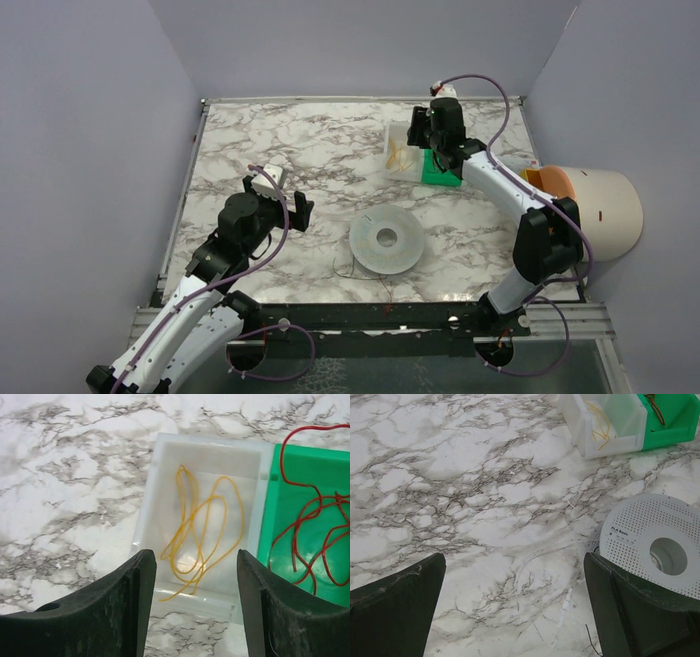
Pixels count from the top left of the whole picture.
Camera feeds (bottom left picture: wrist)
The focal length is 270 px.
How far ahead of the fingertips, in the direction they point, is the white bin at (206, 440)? The white bin at (206, 440): 156 mm.
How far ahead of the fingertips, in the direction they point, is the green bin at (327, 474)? The green bin at (327, 474): 125 mm.
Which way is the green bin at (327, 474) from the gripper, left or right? Right, that's it.
